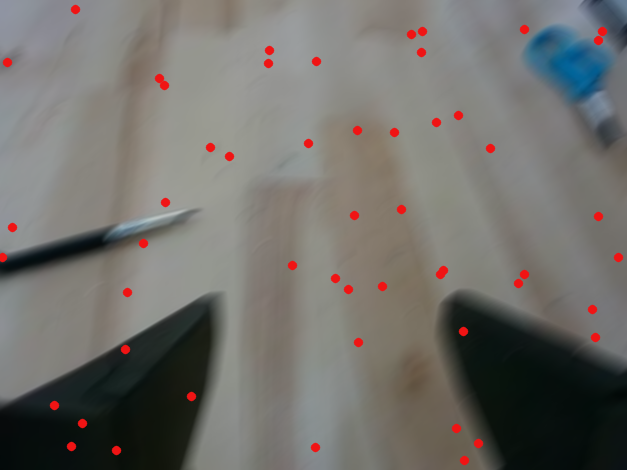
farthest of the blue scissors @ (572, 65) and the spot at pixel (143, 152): the blue scissors @ (572, 65)
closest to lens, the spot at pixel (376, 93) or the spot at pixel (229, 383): the spot at pixel (229, 383)
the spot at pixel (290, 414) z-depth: 0.15 meters
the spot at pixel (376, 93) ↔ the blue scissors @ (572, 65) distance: 0.15 meters
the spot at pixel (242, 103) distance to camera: 0.24 meters
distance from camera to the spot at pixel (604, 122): 0.28 meters
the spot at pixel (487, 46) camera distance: 0.32 meters
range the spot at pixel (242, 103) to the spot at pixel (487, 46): 0.20 meters
